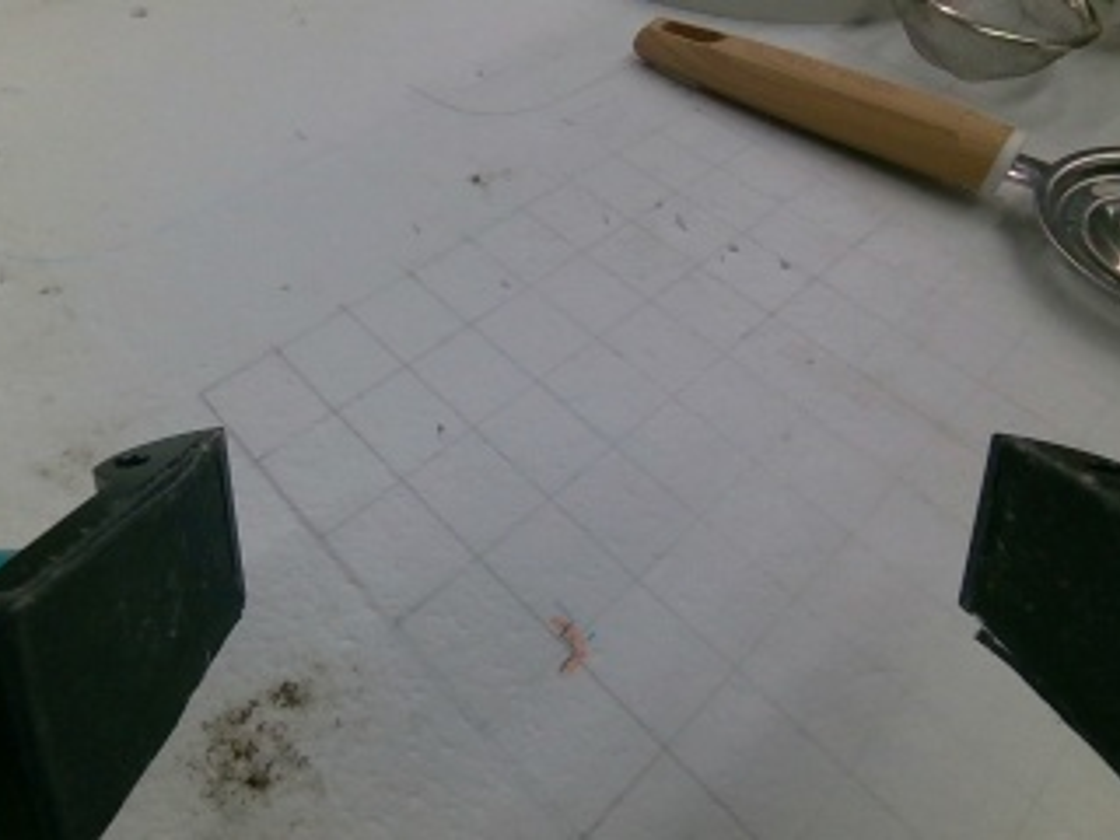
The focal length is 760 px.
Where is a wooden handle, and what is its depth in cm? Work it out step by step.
Location: (848, 106)
Endpoints: (812, 130), (835, 68)
Size in the image = √((835 - 812)² + (130 - 68)²) = 66 px
Real size ≈ 1.9 cm
Depth = focal length · real size / size in the image = 760 · 1.9 / 66 = 21.9 cm
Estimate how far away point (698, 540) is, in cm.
15.2
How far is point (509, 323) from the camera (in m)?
0.185
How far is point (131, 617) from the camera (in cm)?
6.9
